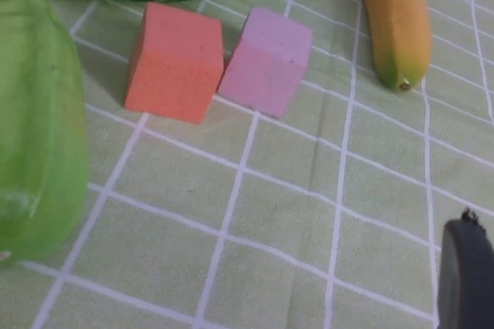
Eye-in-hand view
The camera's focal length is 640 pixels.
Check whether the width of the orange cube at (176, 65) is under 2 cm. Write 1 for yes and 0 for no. 0
